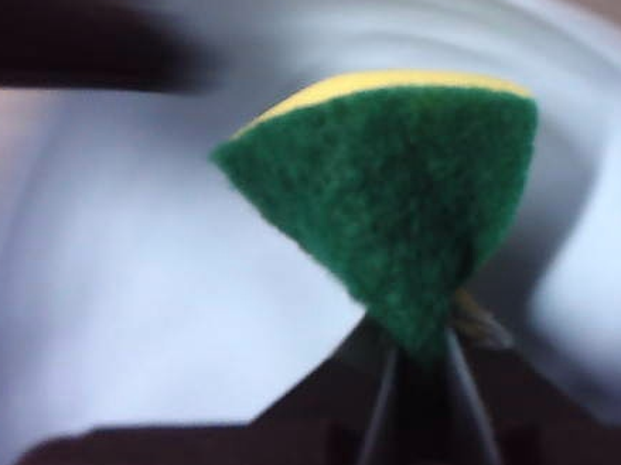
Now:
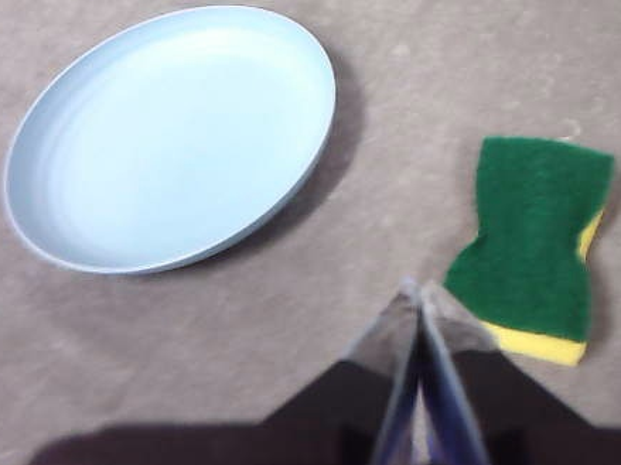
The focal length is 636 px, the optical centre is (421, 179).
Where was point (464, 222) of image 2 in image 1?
out of view
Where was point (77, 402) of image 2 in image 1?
out of view
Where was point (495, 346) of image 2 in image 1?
on the gripper
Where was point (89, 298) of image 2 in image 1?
out of view
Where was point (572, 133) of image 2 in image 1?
out of view
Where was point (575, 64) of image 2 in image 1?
out of view
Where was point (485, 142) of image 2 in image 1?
out of view
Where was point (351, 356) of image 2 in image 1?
on the gripper
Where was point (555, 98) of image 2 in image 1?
out of view
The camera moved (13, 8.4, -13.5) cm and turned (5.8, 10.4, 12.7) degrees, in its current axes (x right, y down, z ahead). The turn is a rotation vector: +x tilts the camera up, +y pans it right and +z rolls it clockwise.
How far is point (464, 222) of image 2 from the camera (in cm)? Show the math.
Match in image 1: out of view, so can't triangulate
Estimated depth ≈ 34.3 cm
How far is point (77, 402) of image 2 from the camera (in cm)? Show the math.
Match in image 1: out of view, so can't triangulate
Estimated depth ≈ 31.6 cm
